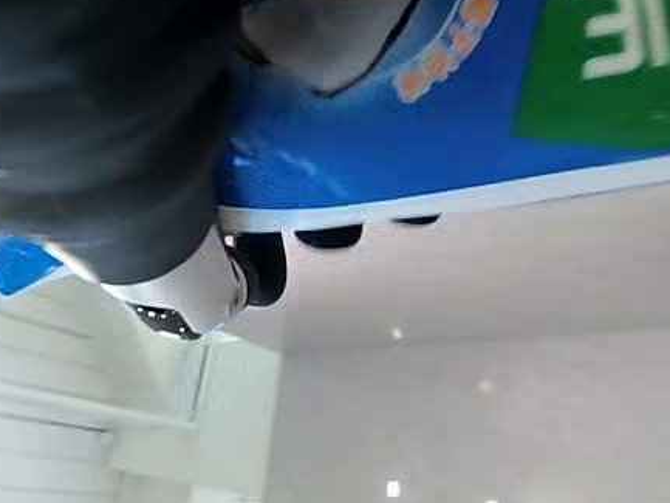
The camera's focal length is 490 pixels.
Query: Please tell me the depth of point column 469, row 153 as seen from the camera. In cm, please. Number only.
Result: 10
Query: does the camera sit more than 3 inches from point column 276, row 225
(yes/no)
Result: yes
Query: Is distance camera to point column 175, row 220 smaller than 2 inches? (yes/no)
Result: no
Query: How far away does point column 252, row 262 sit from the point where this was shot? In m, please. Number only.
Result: 0.14
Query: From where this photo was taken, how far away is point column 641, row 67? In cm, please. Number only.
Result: 11
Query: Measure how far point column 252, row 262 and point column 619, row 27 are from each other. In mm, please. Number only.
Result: 99
